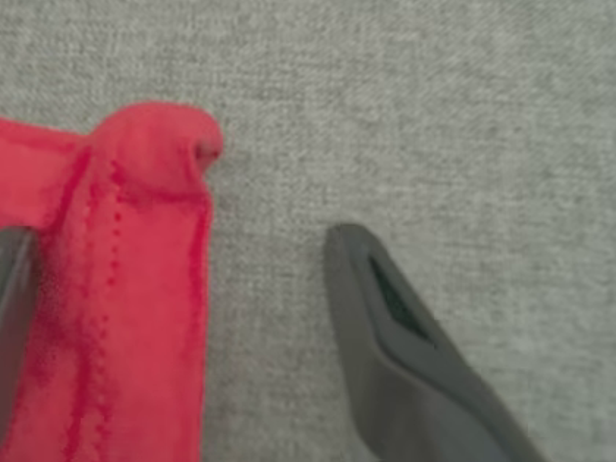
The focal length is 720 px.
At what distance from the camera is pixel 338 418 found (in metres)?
0.096

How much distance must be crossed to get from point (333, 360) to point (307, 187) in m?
0.025

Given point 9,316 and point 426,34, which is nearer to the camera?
point 9,316

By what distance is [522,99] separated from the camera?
0.122m

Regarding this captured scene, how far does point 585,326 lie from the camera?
0.108 meters

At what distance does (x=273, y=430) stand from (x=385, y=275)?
0.079 ft

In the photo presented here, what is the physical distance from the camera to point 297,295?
0.102 m

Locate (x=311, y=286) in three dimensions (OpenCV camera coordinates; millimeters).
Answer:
(0, 8, 103)

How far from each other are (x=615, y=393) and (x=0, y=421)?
78mm

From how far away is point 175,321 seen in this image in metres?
0.095

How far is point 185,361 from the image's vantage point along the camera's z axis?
0.306ft

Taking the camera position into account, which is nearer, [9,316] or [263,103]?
[9,316]

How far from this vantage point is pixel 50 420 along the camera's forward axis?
0.287 ft

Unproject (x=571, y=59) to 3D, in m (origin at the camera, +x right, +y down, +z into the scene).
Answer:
(0.042, -0.028, 0.127)

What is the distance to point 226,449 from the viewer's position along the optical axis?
92 mm

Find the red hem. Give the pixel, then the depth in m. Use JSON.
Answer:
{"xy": [123, 310], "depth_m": 0.093}
